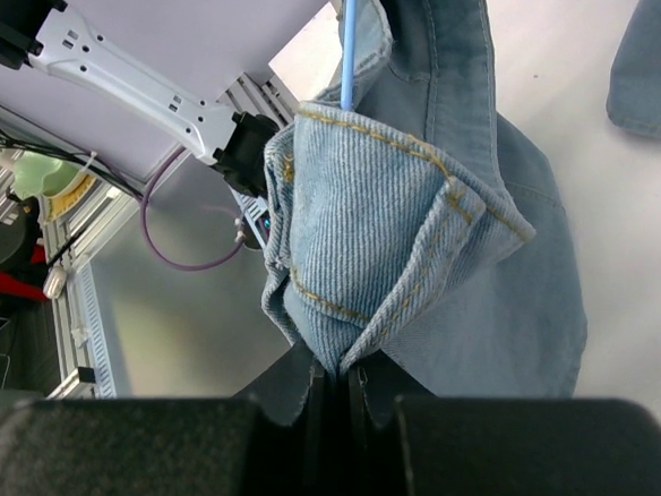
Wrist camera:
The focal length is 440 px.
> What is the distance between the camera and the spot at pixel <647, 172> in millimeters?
406
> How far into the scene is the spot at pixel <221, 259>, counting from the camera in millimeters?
671
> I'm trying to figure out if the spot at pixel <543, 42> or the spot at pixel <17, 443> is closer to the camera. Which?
spot at pixel <17, 443>
